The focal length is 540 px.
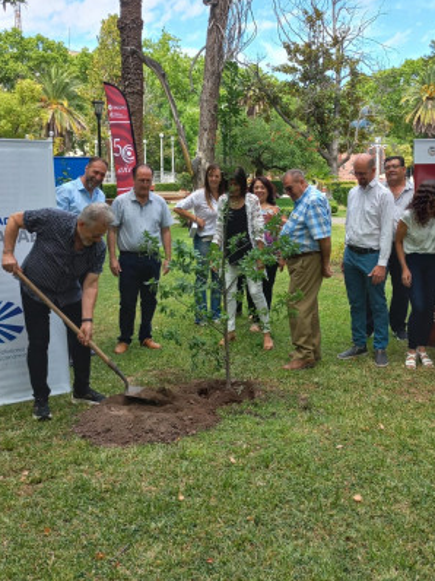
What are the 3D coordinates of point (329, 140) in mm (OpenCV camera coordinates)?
(2985, -4001, 14016)

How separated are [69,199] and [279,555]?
12.1 feet

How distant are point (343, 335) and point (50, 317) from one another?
339cm

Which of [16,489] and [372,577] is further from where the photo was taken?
[16,489]

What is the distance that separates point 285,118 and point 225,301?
36.4 ft

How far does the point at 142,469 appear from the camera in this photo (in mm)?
3388

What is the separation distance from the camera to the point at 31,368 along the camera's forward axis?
4155 millimetres

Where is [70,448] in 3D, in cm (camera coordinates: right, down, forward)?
(-94, 101, 369)

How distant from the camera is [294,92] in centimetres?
1371

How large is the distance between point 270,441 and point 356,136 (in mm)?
12567

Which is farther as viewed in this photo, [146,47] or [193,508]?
[146,47]

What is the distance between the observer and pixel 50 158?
4.49 meters

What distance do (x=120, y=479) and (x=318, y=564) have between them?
1261 mm

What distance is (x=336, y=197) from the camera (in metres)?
29.3

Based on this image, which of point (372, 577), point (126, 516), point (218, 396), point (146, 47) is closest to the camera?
point (372, 577)

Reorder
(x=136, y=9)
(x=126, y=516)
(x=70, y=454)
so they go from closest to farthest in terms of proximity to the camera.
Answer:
(x=126, y=516), (x=70, y=454), (x=136, y=9)

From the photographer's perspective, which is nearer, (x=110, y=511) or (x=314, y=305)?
(x=110, y=511)

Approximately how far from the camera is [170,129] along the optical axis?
1888 inches

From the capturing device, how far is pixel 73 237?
3.94 meters

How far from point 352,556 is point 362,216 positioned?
3247 mm

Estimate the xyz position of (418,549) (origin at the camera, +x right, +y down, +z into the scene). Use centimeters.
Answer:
(93, 119, 261)

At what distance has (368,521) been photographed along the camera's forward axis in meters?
2.83

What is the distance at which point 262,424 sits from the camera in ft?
12.9
